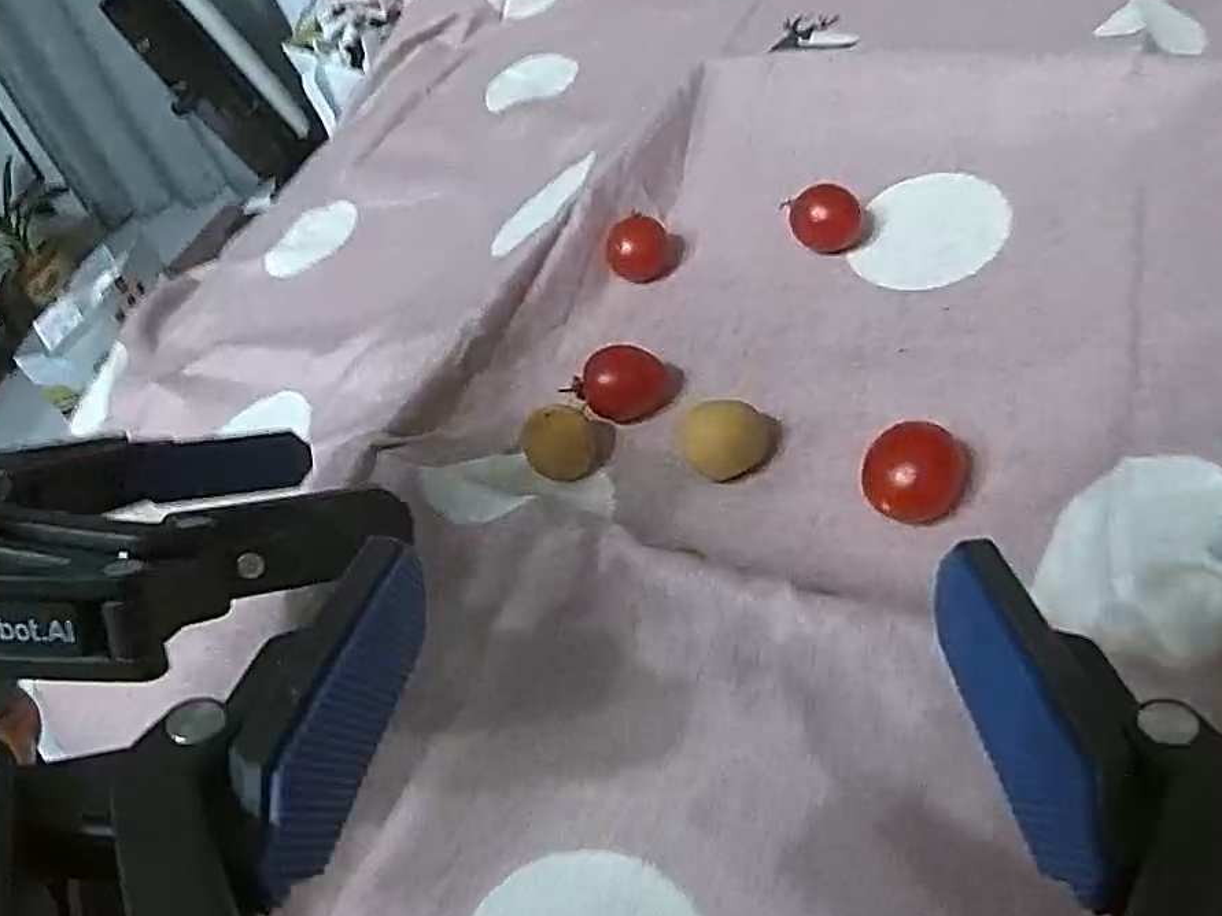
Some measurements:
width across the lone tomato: 3.1 centimeters
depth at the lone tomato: 22.5 centimeters
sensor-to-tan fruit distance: 28.5 centimeters
